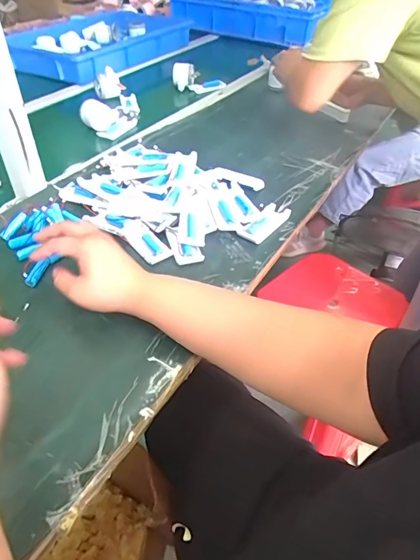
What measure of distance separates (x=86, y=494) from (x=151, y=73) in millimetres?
1302

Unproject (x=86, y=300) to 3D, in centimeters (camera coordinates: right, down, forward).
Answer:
(-14.1, 2.4, 47.0)

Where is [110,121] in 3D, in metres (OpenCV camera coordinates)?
(-0.228, -0.361, 0.935)

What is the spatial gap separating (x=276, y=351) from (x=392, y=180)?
1345mm

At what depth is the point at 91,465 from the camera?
0.38 meters

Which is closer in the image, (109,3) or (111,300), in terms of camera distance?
(111,300)

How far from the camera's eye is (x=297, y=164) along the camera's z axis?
0.84 m

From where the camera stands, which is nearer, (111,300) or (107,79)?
(111,300)

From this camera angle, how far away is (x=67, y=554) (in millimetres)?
716

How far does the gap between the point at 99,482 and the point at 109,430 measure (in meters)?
0.05

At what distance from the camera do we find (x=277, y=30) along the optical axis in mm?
1470

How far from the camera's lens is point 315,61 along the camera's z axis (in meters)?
0.71

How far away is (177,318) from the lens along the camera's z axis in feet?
1.51

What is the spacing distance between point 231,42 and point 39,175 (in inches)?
46.86

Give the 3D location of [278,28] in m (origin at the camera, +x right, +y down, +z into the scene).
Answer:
(0.245, -0.898, 1.465)

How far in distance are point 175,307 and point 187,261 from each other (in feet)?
0.45

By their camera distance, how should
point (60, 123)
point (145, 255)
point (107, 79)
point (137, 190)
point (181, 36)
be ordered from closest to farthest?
point (145, 255)
point (137, 190)
point (107, 79)
point (60, 123)
point (181, 36)

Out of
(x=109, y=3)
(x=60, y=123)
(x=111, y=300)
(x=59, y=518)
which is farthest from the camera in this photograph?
(x=109, y=3)

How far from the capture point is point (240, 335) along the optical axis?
1.413 feet

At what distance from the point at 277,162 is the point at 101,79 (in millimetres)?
535

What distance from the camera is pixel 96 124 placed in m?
0.92

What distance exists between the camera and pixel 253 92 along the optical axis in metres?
1.12

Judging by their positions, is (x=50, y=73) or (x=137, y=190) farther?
(x=50, y=73)
